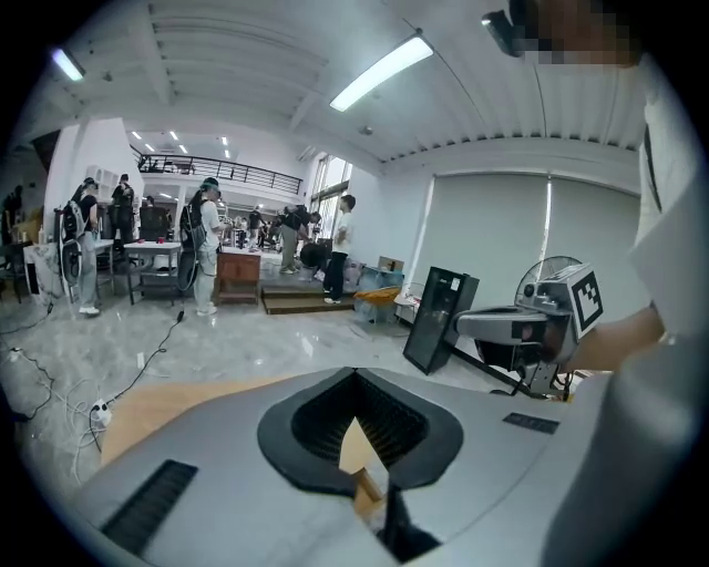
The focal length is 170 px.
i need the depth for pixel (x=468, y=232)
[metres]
2.22 m
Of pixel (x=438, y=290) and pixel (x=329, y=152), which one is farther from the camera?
pixel (x=329, y=152)
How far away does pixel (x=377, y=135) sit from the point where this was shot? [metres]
2.35 m
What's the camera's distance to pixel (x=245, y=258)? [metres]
2.16 m
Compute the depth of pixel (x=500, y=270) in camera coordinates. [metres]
1.85 m
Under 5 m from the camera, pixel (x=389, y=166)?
yep
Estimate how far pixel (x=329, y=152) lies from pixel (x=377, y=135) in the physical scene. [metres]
0.94 m
